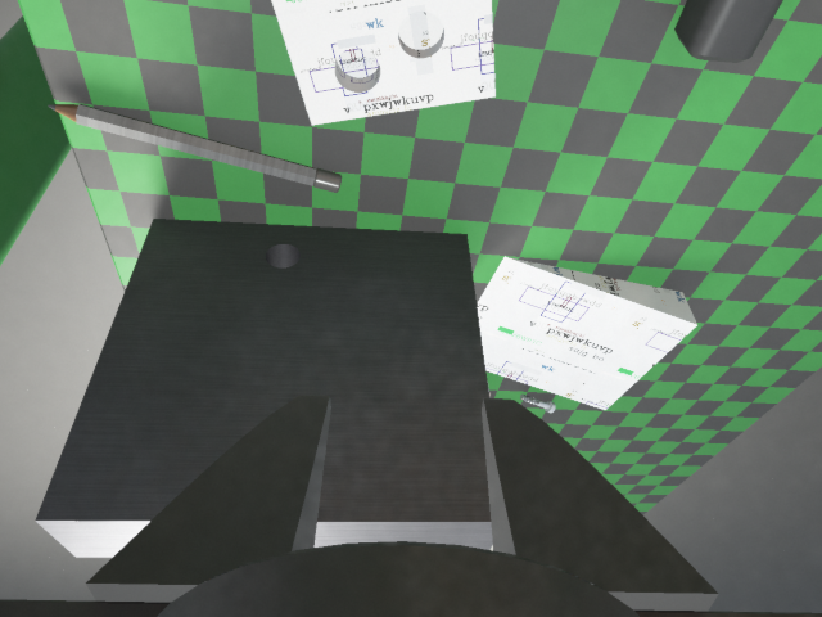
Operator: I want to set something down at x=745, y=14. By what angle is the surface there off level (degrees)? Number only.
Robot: 0
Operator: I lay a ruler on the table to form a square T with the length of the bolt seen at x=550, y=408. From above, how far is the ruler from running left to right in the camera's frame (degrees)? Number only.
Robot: 55
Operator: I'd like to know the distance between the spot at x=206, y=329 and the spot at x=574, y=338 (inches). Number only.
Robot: 9.6
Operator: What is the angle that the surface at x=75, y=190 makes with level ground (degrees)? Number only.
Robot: 0
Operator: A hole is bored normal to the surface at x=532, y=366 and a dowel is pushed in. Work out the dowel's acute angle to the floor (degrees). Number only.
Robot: 78
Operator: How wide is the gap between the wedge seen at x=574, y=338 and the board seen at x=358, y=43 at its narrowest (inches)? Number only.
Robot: 4.6
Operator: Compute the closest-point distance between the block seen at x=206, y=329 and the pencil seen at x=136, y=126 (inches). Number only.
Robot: 1.2
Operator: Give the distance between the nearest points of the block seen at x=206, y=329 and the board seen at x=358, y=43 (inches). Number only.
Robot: 2.9
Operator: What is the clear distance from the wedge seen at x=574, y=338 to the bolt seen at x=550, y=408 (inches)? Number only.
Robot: 1.2
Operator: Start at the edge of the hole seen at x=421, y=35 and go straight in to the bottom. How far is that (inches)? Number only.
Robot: 0.3
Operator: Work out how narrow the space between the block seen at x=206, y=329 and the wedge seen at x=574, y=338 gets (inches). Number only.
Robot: 0.8
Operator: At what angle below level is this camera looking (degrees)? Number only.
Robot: 40
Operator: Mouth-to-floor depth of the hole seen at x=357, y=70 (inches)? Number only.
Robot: 0.5
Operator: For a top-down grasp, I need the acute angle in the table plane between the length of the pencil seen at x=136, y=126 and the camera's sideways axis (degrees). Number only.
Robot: 20
